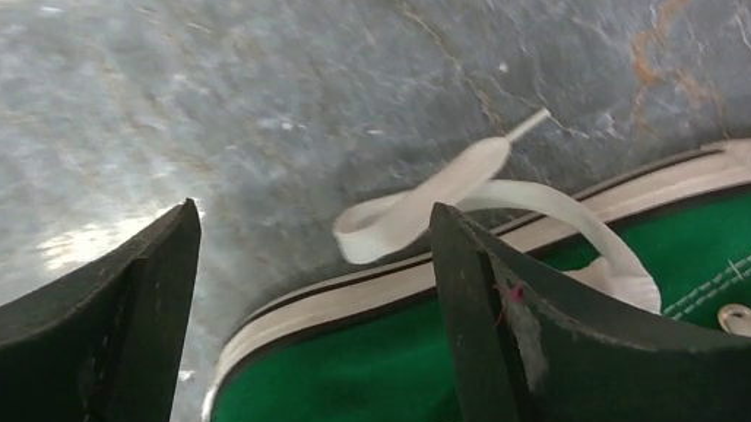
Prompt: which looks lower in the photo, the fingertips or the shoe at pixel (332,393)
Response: The shoe at pixel (332,393).

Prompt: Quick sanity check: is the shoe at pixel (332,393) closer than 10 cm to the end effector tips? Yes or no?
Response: Yes.

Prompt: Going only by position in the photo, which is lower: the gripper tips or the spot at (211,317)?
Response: The spot at (211,317).

